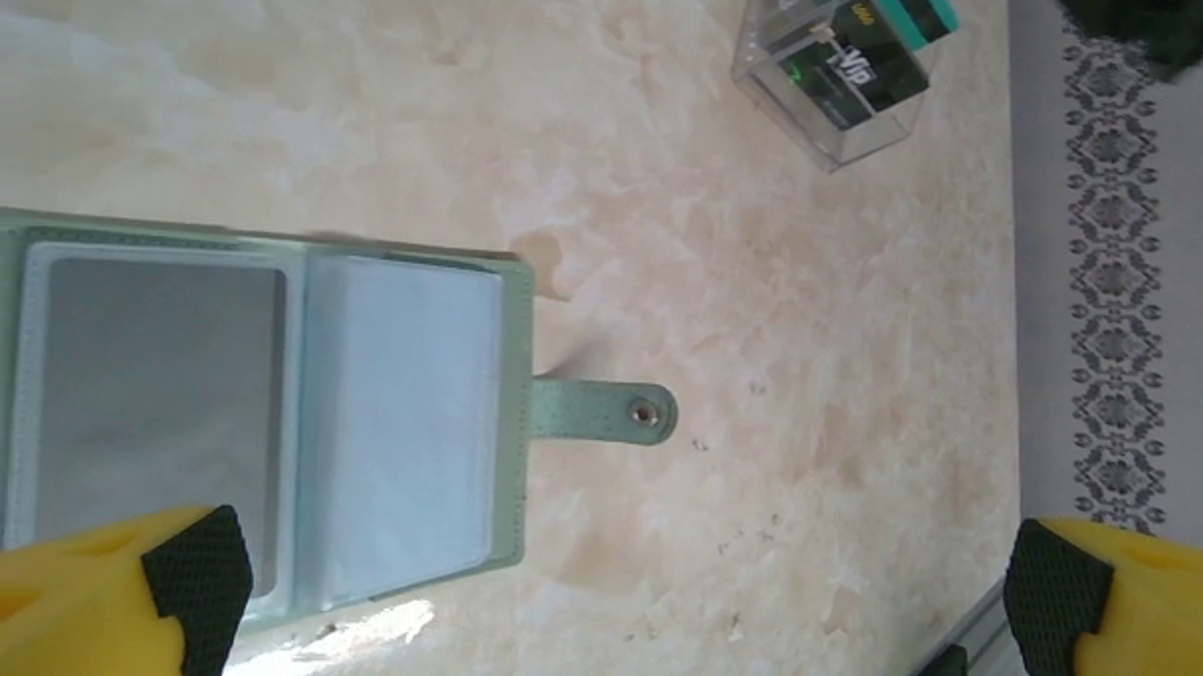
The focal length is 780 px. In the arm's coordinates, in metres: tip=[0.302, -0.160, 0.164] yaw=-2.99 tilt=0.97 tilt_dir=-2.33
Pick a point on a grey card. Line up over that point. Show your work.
Grey card: at (159, 389)
Going straight down, the gripper lands at: (179, 435)
Error right in the image: about -0.005 m
Error up in the image: about 0.012 m
Image right, in the arm's axes = (cos(yaw), sin(yaw)) = (cos(-2.99), sin(-2.99)) = (-0.989, -0.151)
Image up, in the arm's axes = (-sin(yaw), cos(yaw)) = (0.151, -0.989)
Move = error right * image right + error up * image up = -0.005 * (-0.989, -0.151) + 0.012 * (0.151, -0.989) = (0.007, -0.011) m
Target = tip + move = (0.302, -0.160) + (0.007, -0.011) = (0.309, -0.171) m
Length of the move = sqrt(0.007^2 + (-0.011)^2) = 0.013 m
Lined up before moving (within 0.02 m)? 0.013 < 0.02, so yes
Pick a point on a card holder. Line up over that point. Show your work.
Card holder: at (512, 379)
Going straight down, the gripper lands at: (179, 435)
Error right in the image: about 0.105 m
Error up in the image: about 0.009 m
Image right, in the arm's axes = (cos(yaw), sin(yaw)) = (cos(-2.99), sin(-2.99)) = (-0.989, -0.151)
Image up, in the arm's axes = (-sin(yaw), cos(yaw)) = (0.151, -0.989)
Move = error right * image right + error up * image up = 0.105 * (-0.989, -0.151) + 0.009 * (0.151, -0.989) = (-0.102, -0.025) m
Target = tip + move = (0.302, -0.160) + (-0.102, -0.025) = (0.200, -0.185) m
Length of the move = sqrt((-0.102)^2 + (-0.025)^2) = 0.105 m
Lined up before moving (within 0.02 m)? 0.105 >= 0.02, so no
